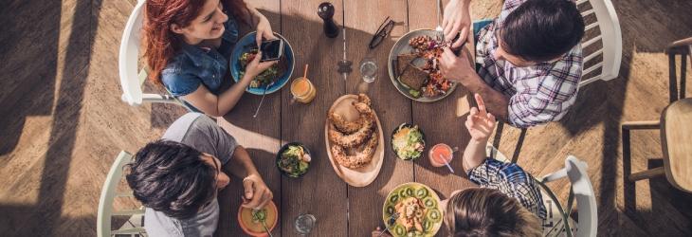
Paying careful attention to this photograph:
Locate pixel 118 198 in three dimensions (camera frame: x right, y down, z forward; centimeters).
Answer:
(-179, 63, 304)

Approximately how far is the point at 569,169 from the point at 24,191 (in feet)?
12.8

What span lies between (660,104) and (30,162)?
506 centimetres

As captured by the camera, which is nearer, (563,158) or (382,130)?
(382,130)

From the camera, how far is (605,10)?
1831mm

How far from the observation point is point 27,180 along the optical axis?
124 inches

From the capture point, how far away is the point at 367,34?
1.94 m

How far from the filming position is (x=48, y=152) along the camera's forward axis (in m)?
3.18

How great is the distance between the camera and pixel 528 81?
1.77 m

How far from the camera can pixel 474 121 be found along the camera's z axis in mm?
1737

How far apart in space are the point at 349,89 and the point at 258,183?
0.62m

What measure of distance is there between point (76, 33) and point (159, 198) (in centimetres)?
266

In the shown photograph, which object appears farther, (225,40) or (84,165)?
(84,165)

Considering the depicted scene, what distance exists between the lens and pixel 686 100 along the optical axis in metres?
2.36

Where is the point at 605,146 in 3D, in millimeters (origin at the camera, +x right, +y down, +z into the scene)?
(1979, 213, 2953)

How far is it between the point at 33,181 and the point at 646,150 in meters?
4.85

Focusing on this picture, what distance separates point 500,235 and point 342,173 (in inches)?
28.3

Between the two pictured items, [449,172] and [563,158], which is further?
[563,158]

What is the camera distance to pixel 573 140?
2965mm

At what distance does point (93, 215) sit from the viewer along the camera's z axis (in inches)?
120

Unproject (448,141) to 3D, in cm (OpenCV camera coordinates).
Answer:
(49, 11, 185)
